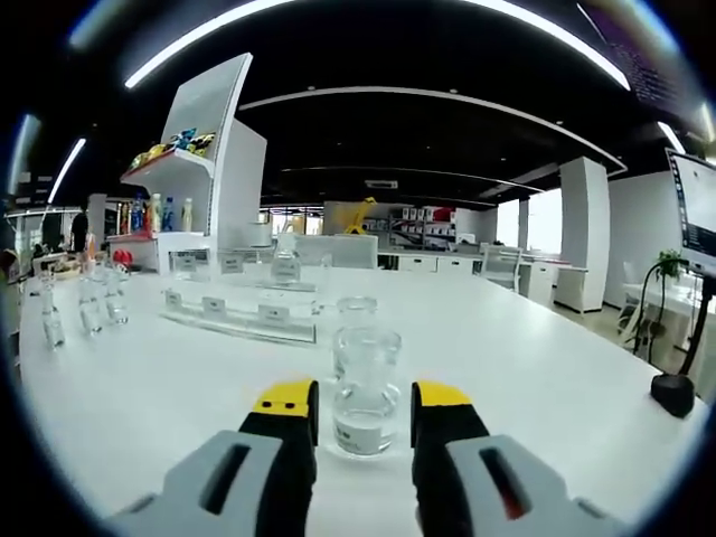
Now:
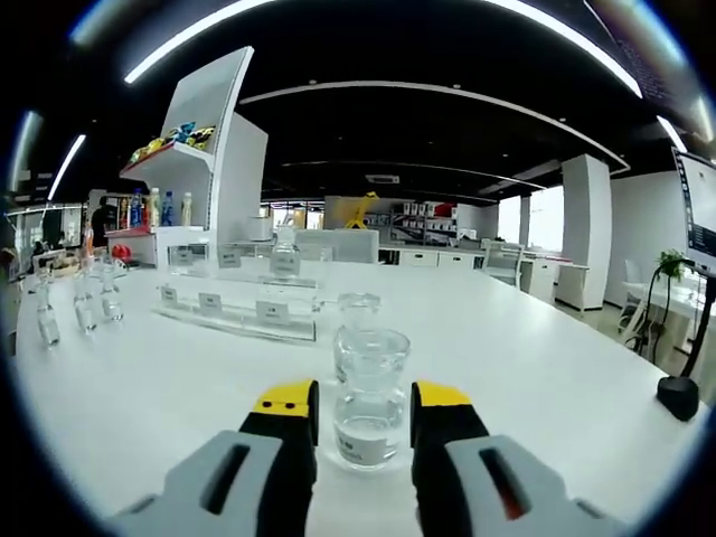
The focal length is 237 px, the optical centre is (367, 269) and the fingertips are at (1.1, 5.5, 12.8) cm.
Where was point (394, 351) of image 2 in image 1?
[387, 346]
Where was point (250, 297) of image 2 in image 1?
[251, 301]
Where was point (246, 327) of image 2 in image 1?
[249, 330]
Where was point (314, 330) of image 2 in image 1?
[315, 333]
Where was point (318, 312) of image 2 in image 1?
[318, 315]
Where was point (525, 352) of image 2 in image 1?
[523, 356]
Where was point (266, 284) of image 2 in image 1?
[267, 289]
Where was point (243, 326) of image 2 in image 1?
[246, 329]
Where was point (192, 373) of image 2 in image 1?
[197, 373]
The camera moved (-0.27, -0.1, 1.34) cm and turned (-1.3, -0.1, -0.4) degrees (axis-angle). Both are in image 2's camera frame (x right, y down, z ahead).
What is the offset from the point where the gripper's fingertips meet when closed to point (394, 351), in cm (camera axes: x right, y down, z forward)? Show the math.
Match in image 1: (387, 346)
Lens distortion: too large to triangulate
Depth ≈ 11.1 cm
Right of the camera ≈ 1.3 cm
Down from the camera ≈ 4.1 cm
Offset = (right, down, depth) - fingertips = (1.3, 4.1, 11.1) - (1.1, 5.5, 12.8) = (0.2, -1.4, -1.7) cm
Between the fingers? maybe
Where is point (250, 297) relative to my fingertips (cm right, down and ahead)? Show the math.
Match in image 1: (251, 301)
Lens distortion: small
With the camera's turn undone = (251, 301) rotated by (1.3, 0.1, 0.4) degrees = (252, 295)
Shift in x = 252 - 250 = 2 px, too small to triangulate
Depth ≈ 30.6 cm
Right of the camera ≈ -16.8 cm
Down from the camera ≈ 4.0 cm
Offset = (right, down, depth) - fingertips = (-16.8, 4.0, 30.6) - (1.1, 5.5, 12.8) = (-17.9, -1.5, 17.8) cm
Between the fingers? no
